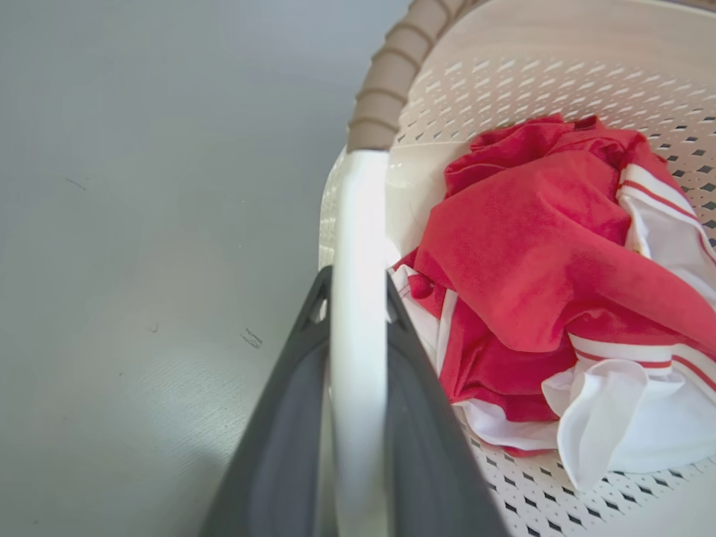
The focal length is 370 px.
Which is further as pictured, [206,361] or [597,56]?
[206,361]

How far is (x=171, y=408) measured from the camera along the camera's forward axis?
0.778 ft

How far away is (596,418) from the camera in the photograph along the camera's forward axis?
0.540 feet

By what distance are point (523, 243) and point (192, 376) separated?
0.21 meters

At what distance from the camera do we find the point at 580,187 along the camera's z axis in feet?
0.58

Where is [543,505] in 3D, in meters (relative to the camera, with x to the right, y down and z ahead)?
(0.083, 0.106, 0.166)

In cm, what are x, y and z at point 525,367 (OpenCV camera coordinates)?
(9.0, 5.3, 20.2)

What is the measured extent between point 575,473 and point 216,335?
213mm

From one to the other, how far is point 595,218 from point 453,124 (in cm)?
8.3

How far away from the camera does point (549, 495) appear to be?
172 millimetres

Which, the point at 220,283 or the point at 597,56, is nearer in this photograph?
the point at 597,56

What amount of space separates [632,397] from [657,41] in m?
0.15

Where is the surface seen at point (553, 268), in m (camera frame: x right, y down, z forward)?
(0.090, 0.000, 0.172)

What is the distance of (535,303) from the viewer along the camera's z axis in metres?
0.17

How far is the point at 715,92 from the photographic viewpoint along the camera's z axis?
0.18 meters

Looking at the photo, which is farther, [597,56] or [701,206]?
[701,206]

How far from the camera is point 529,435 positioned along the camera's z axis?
0.20m

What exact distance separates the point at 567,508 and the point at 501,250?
118 mm

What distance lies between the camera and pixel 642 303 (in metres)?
0.17

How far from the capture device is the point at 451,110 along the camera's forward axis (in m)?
0.18
